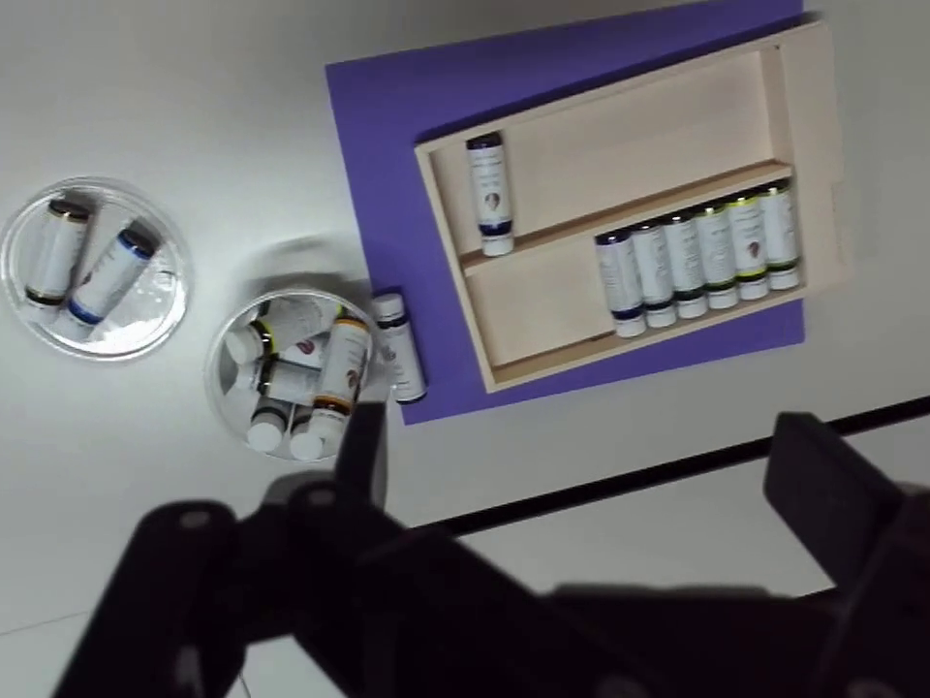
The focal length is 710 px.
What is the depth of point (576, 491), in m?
0.587
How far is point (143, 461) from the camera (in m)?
0.522
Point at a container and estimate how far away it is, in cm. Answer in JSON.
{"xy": [229, 388], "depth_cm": 45.7}
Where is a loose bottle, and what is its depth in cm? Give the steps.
Pixel: (403, 351)
Endpoints: (387, 293), (412, 403)
Size in the image = √((412 - 387)² + (403 - 293)²) = 113 px
Actual size ≈ 8.2 cm
Distance from the camera = focal length · actual size / size in the image = 710 · 8.2 / 113 = 51.5 cm
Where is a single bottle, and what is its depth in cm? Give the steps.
Pixel: (489, 184)
Endpoints: (483, 135), (500, 256)
Size in the image = √((500 - 483)² + (256 - 135)²) = 122 px
Actual size ≈ 8.0 cm
Distance from the camera = focal length · actual size / size in the image = 710 · 8.0 / 122 = 46.6 cm
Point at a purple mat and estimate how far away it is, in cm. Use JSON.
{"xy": [382, 165], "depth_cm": 47.8}
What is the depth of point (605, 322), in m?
0.536
